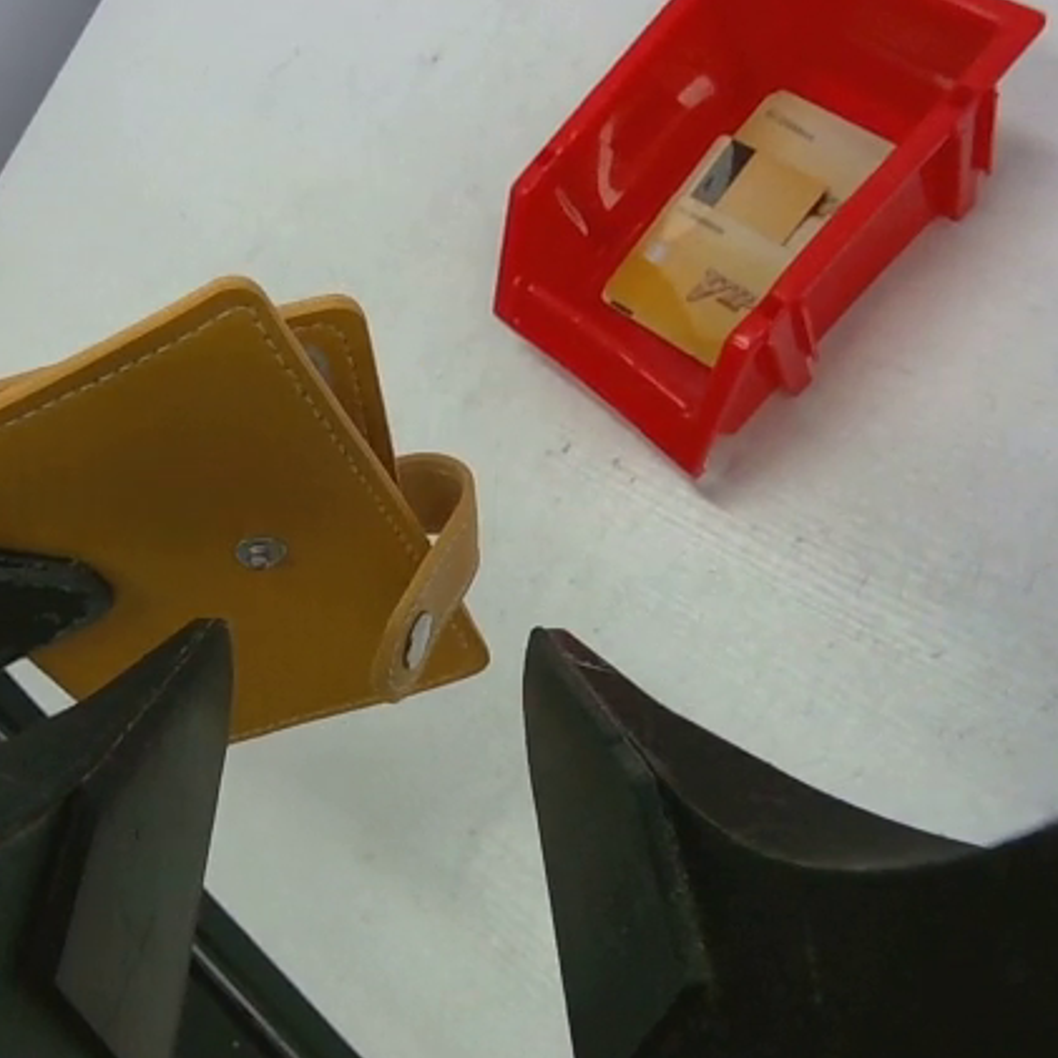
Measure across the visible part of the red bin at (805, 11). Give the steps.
Physical size: about 12.8 cm
Edge pixels: (631, 45), (886, 264)
Size in the image = sqrt((886 - 631)^2 + (264 - 45)^2) = 336 px
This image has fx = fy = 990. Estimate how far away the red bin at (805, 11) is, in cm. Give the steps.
Depth = focal length * physical size / size in the image = 990 * 12.8 / 336 = 37.7 cm
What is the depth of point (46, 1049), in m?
0.07
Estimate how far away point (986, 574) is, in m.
0.35
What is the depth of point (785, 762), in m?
0.37
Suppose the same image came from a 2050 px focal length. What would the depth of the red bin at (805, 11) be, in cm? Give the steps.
Depth = focal length * physical size / size in the image = 2050 * 12.8 / 336 = 78.1 cm
